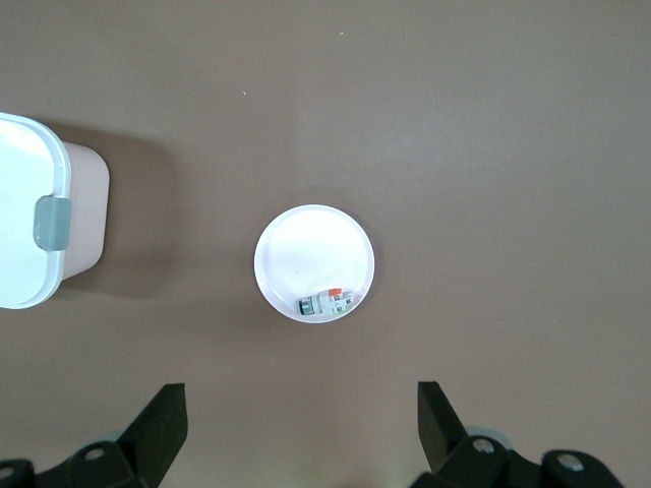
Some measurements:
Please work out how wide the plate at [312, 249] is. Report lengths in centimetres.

18.4

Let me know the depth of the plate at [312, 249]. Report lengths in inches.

24.2

